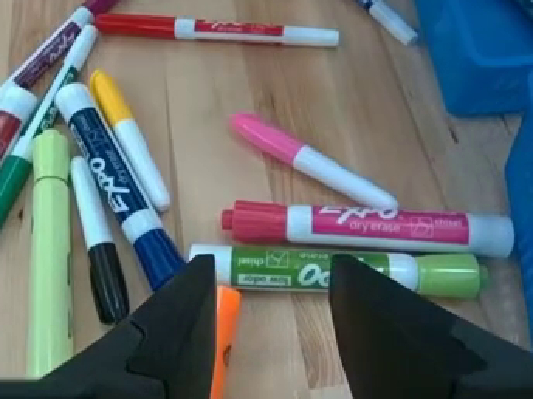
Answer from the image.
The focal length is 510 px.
Of the blue marker at pixel (158, 257) or the green marker at pixel (445, 276), which one would someone be wrong to call the one on the right in this photo?
Answer: the blue marker
If I put my fingers on the right side of the green marker at pixel (445, 276), from the camera's view, are they between the green marker at pixel (445, 276) and the blue marker at pixel (158, 257)?
Answer: no
